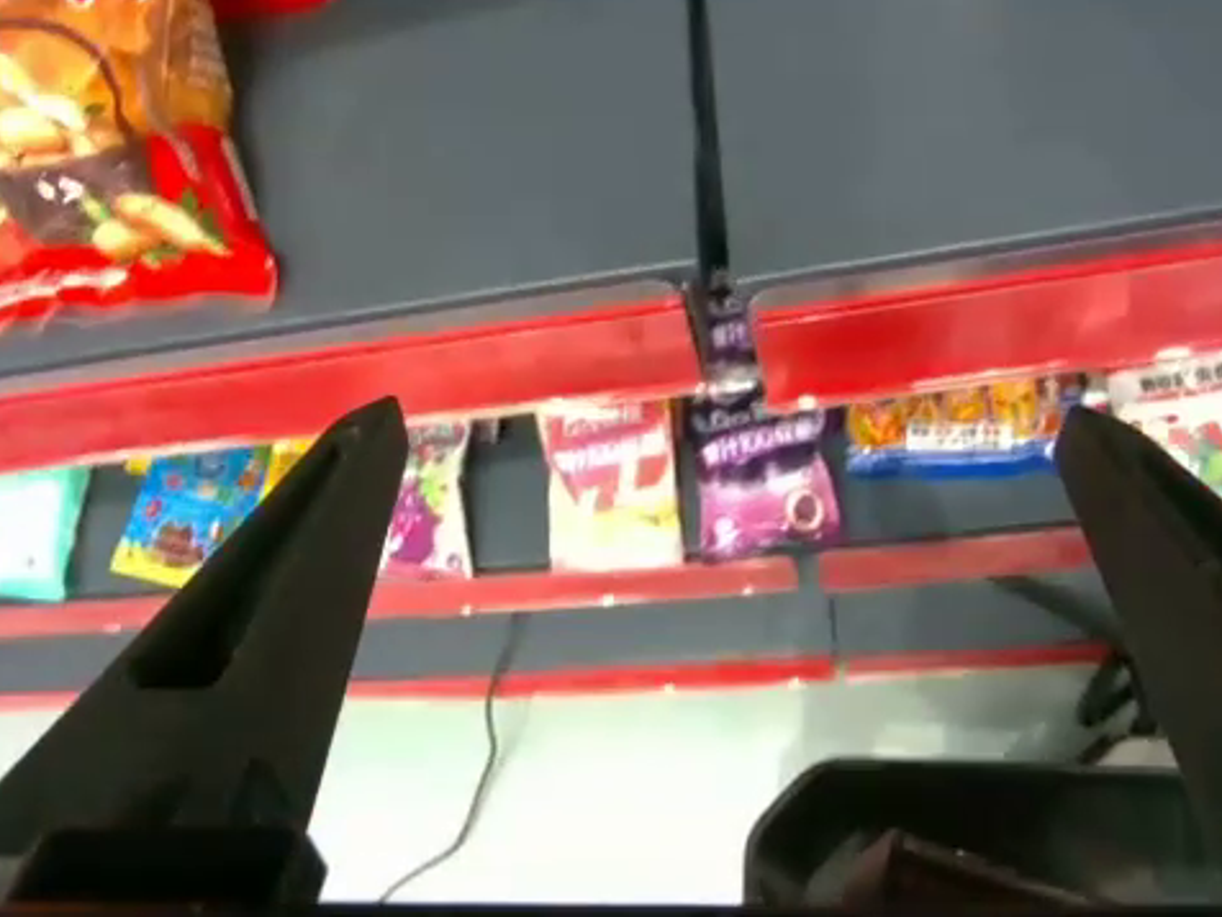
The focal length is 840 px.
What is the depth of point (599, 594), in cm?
71.0
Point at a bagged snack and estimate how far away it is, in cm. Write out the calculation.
Pixel: (609, 443)
Endpoints: (550, 490), (673, 480)
Apparent size = sqrt((673 - 550)^2 + (490 - 480)^2) = 123 px
Real size: about 10.4 cm
Distance from the camera = focal length * real size / apparent size = 840 * 10.4 / 123 = 71.0 cm
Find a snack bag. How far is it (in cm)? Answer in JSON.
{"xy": [39, 96], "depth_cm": 28.7}
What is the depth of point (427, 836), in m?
1.122
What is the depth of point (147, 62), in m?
0.301
